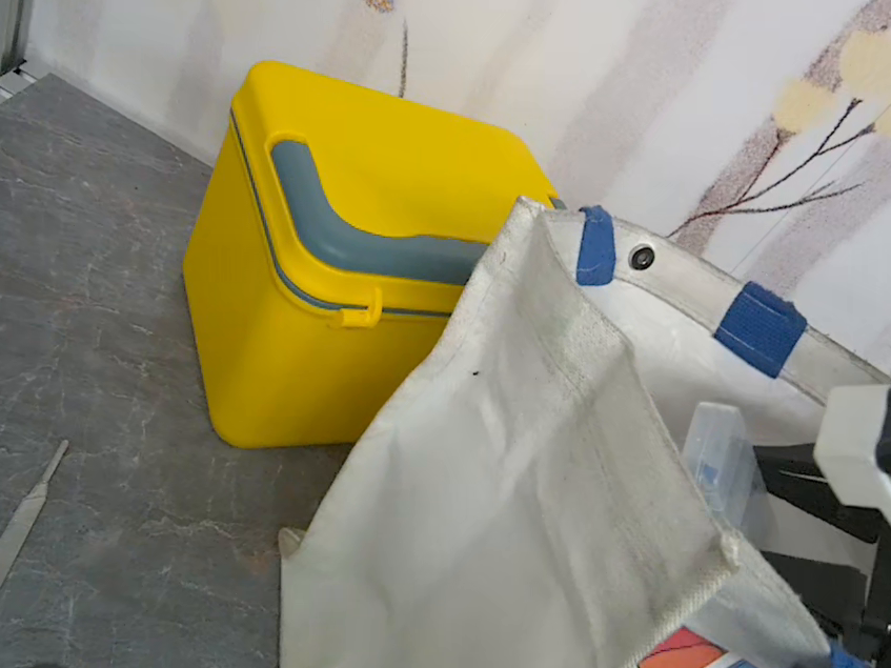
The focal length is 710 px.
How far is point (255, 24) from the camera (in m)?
0.52
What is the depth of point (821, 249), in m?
0.56
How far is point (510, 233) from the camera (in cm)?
27.2
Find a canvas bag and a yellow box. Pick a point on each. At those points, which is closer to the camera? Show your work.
Canvas bag: pixel (526, 593), depth ~ 22.9 cm
Yellow box: pixel (364, 190), depth ~ 34.9 cm
Compare the depths: 22.9 < 34.9
Answer: canvas bag
